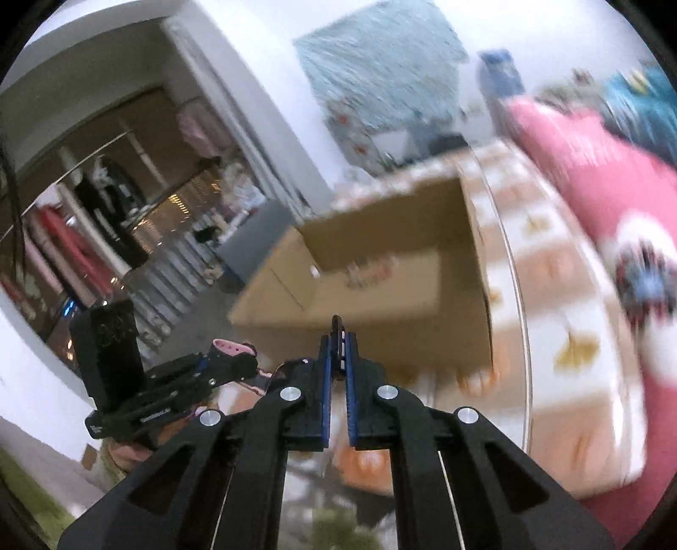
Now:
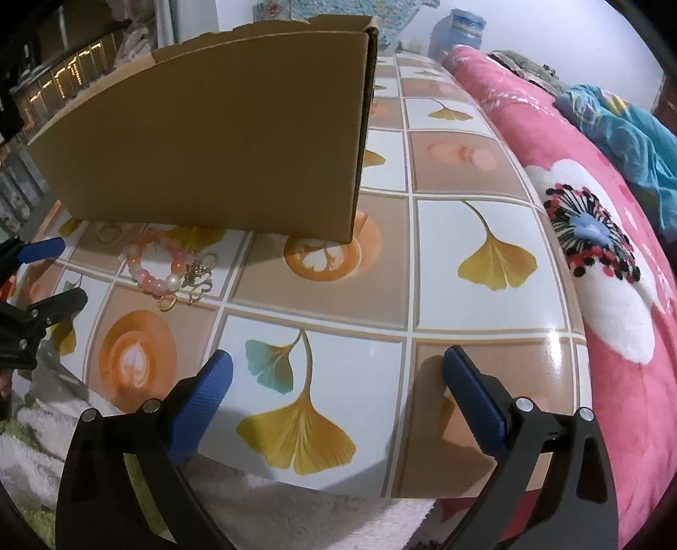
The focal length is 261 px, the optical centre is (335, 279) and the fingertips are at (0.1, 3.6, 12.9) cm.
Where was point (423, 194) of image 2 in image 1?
[530, 318]
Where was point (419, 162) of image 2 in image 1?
[524, 290]
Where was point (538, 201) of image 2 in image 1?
[605, 285]
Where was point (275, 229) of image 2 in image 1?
[449, 369]
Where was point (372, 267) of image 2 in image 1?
[506, 382]
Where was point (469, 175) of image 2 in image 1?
[556, 290]
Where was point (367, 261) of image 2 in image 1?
[503, 378]
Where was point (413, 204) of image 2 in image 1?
[524, 329]
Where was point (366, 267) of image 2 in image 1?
[503, 383]
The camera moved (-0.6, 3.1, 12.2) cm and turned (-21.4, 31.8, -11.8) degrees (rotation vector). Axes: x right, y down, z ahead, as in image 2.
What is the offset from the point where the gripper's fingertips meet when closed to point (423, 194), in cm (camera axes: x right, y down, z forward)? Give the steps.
Same point in image 1: (530, 318)
Lens distortion: too large to triangulate
Depth ≈ 16.2 cm
Right of the camera ≈ 5.9 cm
Down from the camera ≈ -5.8 cm
Offset = (right, down, depth) - fingertips = (5.9, -5.8, 16.2) - (0.1, 3.6, 12.9) = (5.8, -9.4, 3.3) cm
Between the fingers? no
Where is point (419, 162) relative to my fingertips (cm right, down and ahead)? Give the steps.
Same point in image 1: (524, 290)
Lens distortion: too large to triangulate
Depth ≈ 18.2 cm
Right of the camera ≈ 6.6 cm
Down from the camera ≈ -9.2 cm
Offset = (right, down, depth) - fingertips = (6.6, -9.2, 18.2) - (0.1, 3.6, 12.9) = (6.5, -12.8, 5.3) cm
Between the fingers? no
